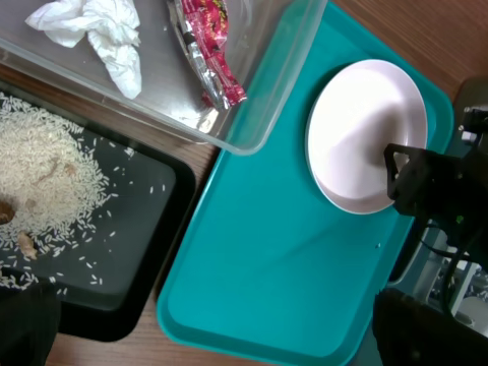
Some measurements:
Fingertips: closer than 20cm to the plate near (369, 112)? no
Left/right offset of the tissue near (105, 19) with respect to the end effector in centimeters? 9 to the left
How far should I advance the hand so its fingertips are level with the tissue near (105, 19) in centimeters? 21
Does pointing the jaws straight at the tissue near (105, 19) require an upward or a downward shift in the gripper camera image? up
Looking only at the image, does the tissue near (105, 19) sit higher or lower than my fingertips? higher
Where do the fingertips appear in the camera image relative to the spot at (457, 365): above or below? above
